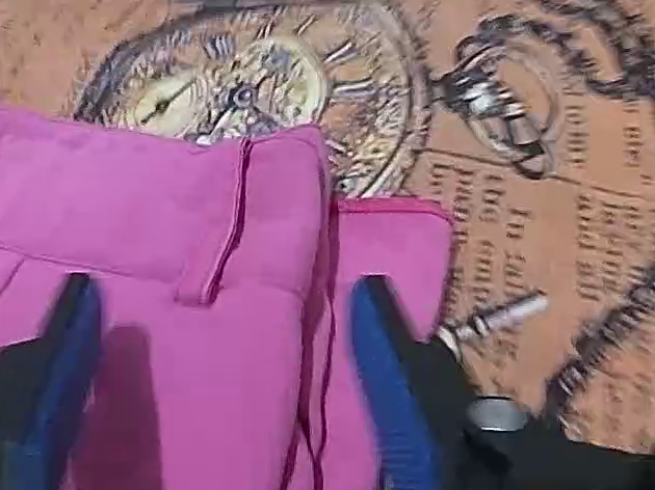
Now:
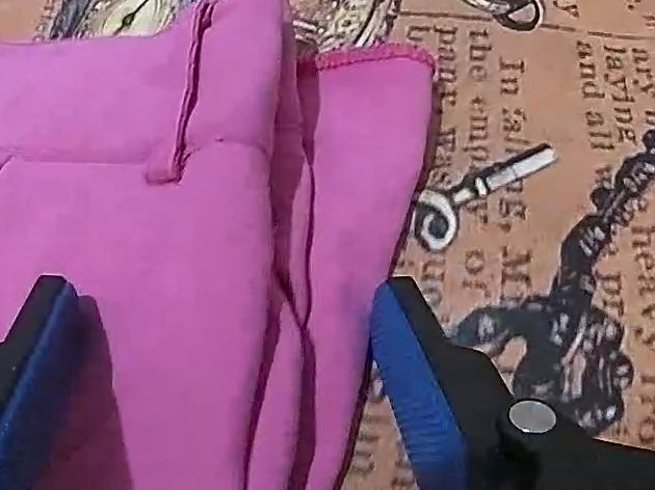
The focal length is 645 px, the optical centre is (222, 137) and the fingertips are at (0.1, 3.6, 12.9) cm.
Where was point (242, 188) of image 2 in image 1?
[275, 329]
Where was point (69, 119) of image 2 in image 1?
[94, 222]
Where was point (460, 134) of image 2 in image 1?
[467, 273]
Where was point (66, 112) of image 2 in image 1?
[90, 213]
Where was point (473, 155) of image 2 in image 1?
[477, 295]
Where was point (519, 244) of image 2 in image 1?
[508, 380]
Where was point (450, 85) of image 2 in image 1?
[463, 225]
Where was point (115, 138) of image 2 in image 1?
[145, 253]
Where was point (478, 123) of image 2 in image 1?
[484, 265]
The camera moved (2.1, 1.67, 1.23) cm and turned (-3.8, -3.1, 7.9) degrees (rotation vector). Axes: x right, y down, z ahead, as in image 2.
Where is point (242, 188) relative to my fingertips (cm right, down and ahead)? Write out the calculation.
In image 1: (275, 329)
Lens distortion: small
With the camera's turn undone = (275, 329) rotated by (3.8, 3.1, -7.9) degrees = (332, 273)
Parallax in x = 332 - 242 = 90 px
Pixels from centre = 332 - 222 = 110 px
Depth = (focal length × move right - pixels from centre × move ahead) / parallax = (645 × 2.1 - 110 × 1.23) / 90 = (1354.5 - 135.3) / 90 = 1219.2 / 90 = 13.5 cm
Right of the camera = (x - centre x) × depth / focal length = (242 - 222) × 13.5 / 645 = 0.4 cm
Down from the camera = (y - centre y) × depth / focal length = (188 - 137) × 13.5 / 645 = 1.1 cm
From the fingertips = (right, down, depth) - fingertips = (0.4, 1.1, 13.5) - (0.1, 3.6, 12.9) = (0.3, -2.5, 0.6) cm
Would closing now pinch that exact spot? no
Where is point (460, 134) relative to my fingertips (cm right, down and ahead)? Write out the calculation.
In image 1: (467, 273)
Lens distortion: too large to triangulate
Depth ≈ 14.7 cm
Right of the camera ≈ 5.7 cm
Down from the camera ≈ -0.1 cm
From the fingertips = (right, down, depth) - fingertips = (5.7, -0.1, 14.7) - (0.1, 3.6, 12.9) = (5.6, -3.7, 1.8) cm
Would closing now pinch that exact spot? no
